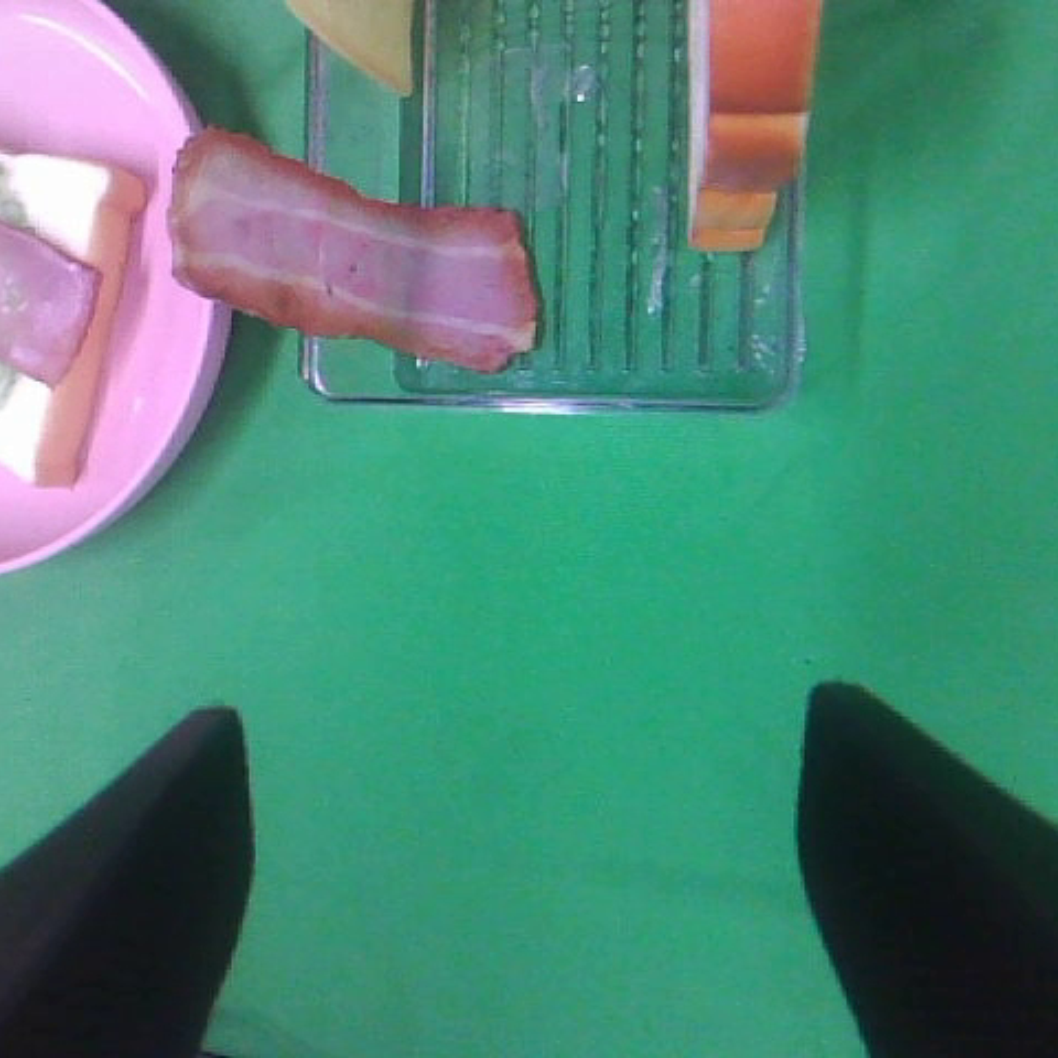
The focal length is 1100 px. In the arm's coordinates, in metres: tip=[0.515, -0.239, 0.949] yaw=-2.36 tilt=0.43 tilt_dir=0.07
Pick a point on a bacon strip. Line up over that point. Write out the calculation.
Bacon strip: at (278, 241)
Where the gripper would land: (726, 539)
Error right in the image: about -0.109 m
Error up in the image: about 0.080 m
Image right, in the arm's axes = (cos(yaw), sin(yaw)) = (cos(-2.36), sin(-2.36)) = (-0.710, -0.704)
Image up, in the arm's axes = (-sin(yaw), cos(yaw)) = (0.704, -0.710)
Move = error right * image right + error up * image up = -0.109 * (-0.710, -0.704) + 0.080 * (0.704, -0.710) = (0.134, 0.020) m
Goal = tip + move = (0.515, -0.239) + (0.134, 0.020) = (0.649, -0.219) m
Length of the move = sqrt(0.134^2 + 0.020^2) = 0.135 m
Lined up before the move (within 0.02 m)? 0.135 >= 0.02, so no
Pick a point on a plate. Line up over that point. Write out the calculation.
Plate: at (29, 76)
Where the gripper would land: (726, 539)
Error right in the image: about -0.240 m
Error up in the image: about 0.148 m
Image right, in the arm's axes = (cos(yaw), sin(yaw)) = (cos(-2.36), sin(-2.36)) = (-0.710, -0.704)
Image up, in the arm's axes = (-sin(yaw), cos(yaw)) = (0.704, -0.710)
Move = error right * image right + error up * image up = -0.240 * (-0.710, -0.704) + 0.148 * (0.704, -0.710) = (0.275, 0.064) m
Goal = tip + move = (0.515, -0.239) + (0.275, 0.064) = (0.790, -0.175) m
Length of the move = sqrt(0.275^2 + 0.064^2) = 0.282 m
Lined up before the move (within 0.02 m)? 0.282 >= 0.02, so no
